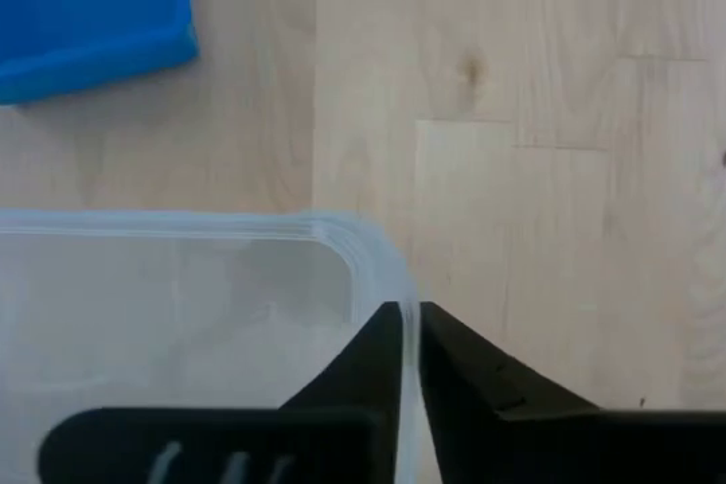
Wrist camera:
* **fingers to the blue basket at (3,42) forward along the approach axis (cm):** 11
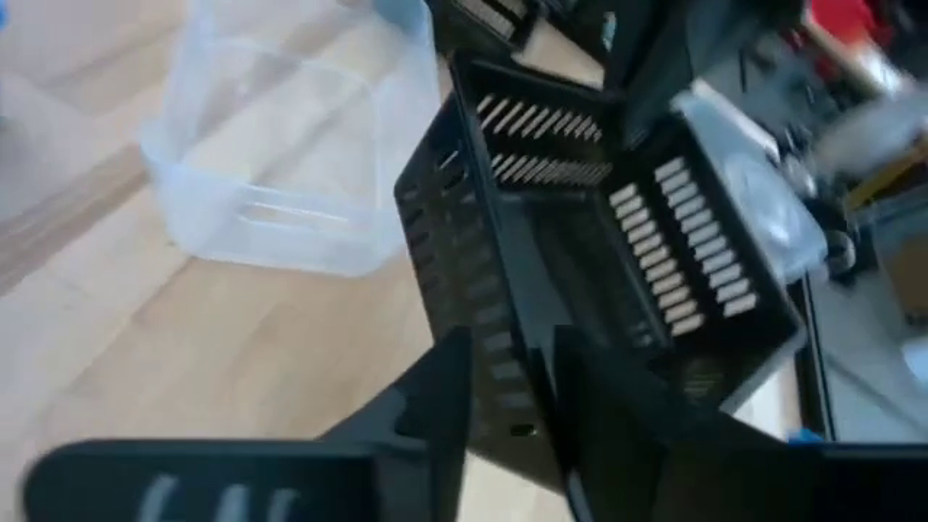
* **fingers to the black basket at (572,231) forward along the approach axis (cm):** 10
